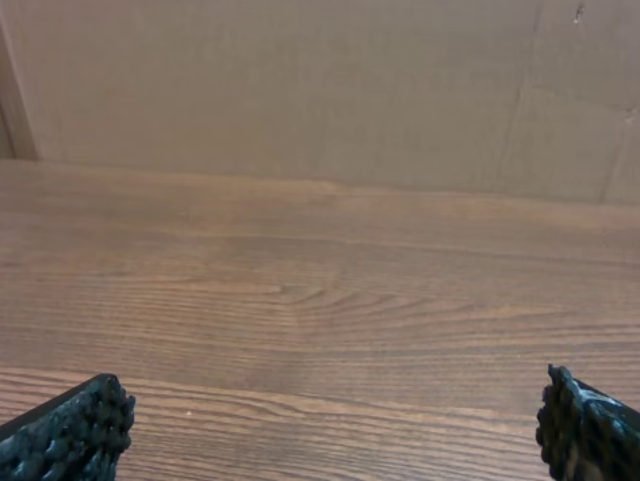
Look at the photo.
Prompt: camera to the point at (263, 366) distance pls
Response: Close to 32.5 centimeters.

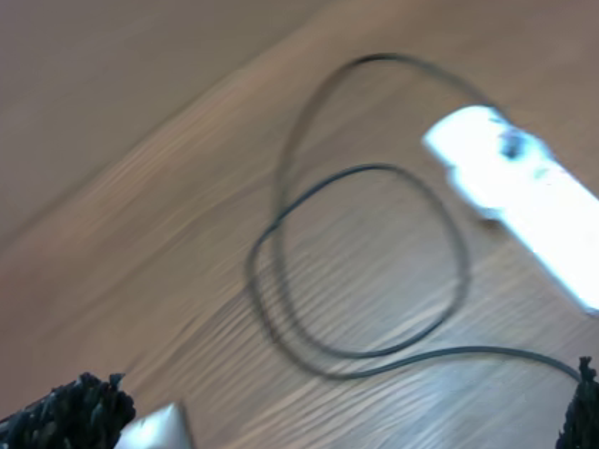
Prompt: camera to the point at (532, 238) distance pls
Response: Close to 35.0 centimeters.

